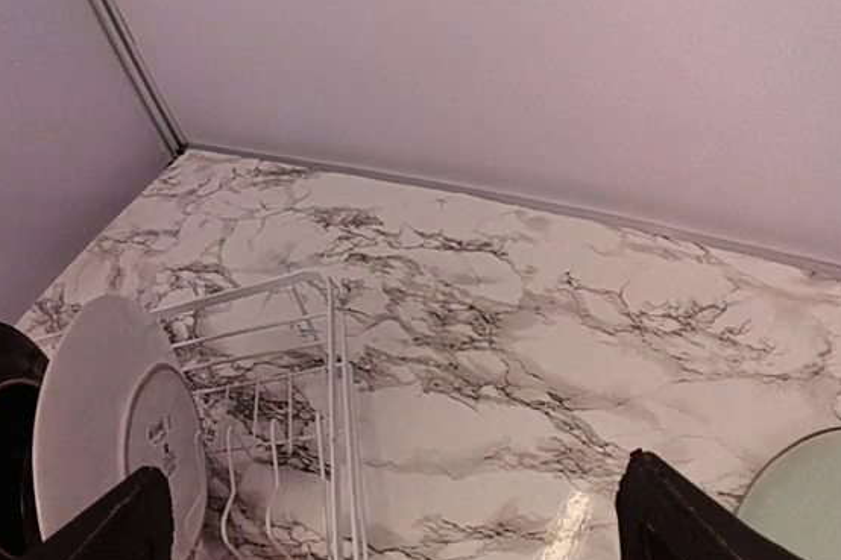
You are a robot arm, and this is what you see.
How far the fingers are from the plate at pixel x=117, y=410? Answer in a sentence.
I estimate 20.0 cm.

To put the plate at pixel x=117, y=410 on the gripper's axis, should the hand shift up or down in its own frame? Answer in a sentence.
It's down in the gripper's frame.

